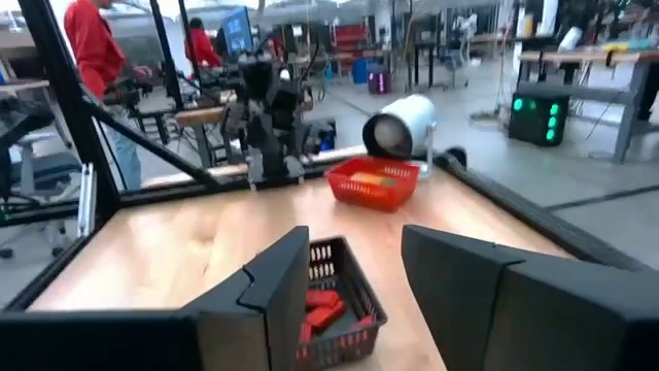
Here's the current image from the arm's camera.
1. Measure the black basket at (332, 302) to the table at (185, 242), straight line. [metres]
roughly 0.306 metres
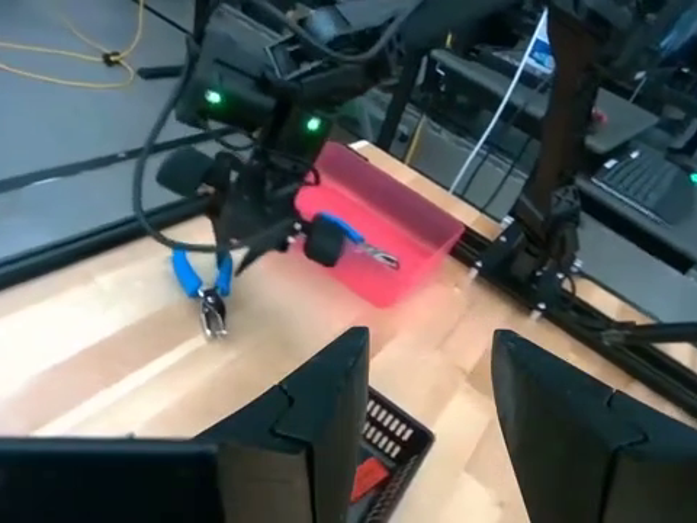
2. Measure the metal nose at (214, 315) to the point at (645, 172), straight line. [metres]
roughly 1.141 metres
